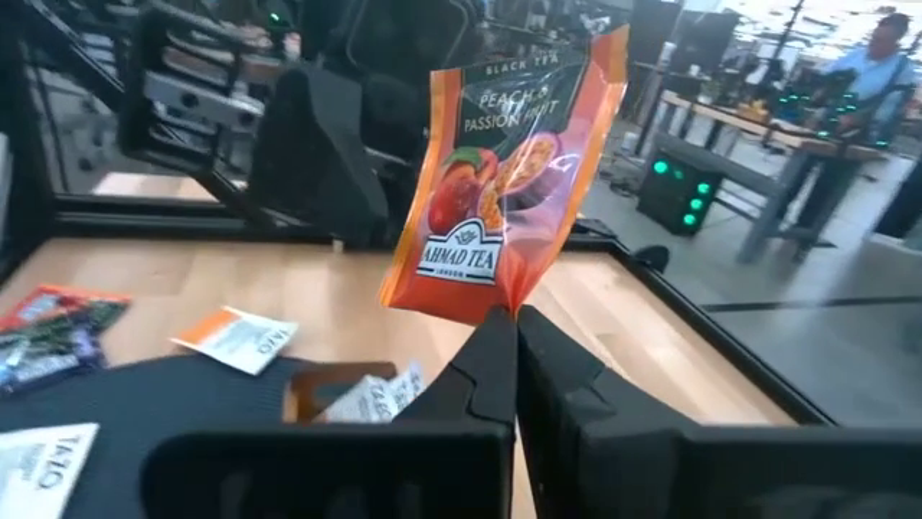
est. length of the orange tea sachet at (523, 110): 3.0 in
